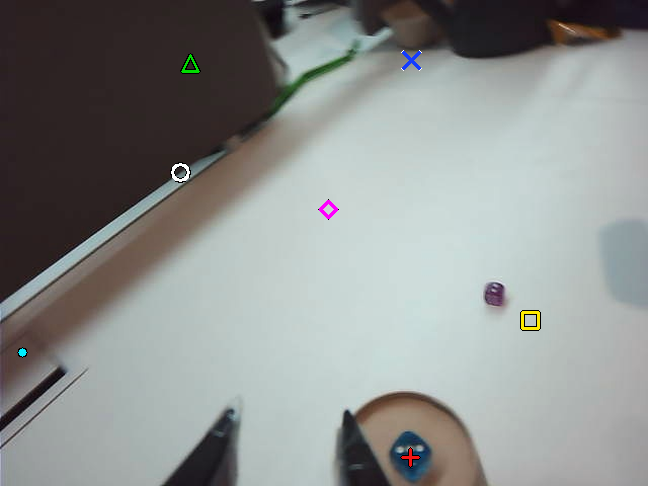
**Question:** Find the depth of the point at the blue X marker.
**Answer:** Around 27.5 inches.

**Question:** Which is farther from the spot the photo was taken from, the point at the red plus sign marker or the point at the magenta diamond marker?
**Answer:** The point at the magenta diamond marker.

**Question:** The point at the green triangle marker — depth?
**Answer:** Around 20.4 inches.

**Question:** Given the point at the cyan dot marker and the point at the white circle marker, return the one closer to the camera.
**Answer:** The point at the cyan dot marker.

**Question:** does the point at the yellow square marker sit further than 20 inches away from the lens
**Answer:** No.

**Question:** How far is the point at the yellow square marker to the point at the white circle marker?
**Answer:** Around 16.7 inches.

